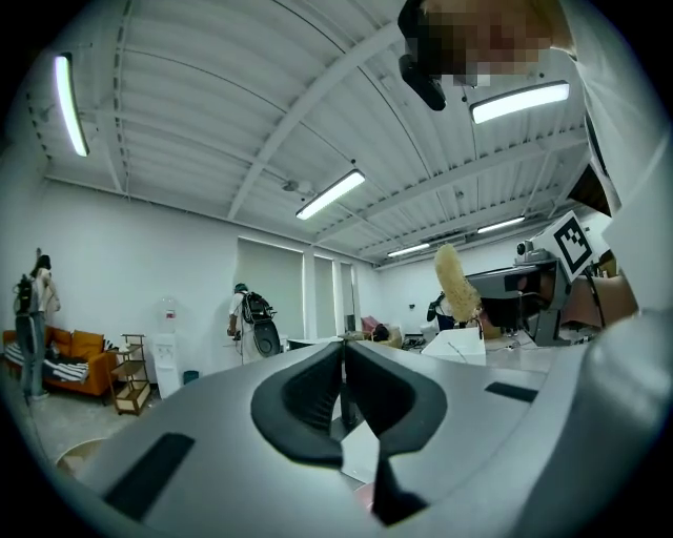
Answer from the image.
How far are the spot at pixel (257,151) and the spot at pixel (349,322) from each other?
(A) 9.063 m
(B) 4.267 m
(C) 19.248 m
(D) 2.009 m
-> B
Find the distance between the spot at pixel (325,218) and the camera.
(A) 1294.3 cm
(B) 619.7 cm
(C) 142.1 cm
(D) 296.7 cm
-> D
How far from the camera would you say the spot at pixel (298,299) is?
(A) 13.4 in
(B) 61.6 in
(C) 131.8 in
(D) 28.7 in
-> C
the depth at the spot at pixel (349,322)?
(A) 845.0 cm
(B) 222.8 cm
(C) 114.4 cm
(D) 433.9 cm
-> D
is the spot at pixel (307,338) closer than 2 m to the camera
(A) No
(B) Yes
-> A
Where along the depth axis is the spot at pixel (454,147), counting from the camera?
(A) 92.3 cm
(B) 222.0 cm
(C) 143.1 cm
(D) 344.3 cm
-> C
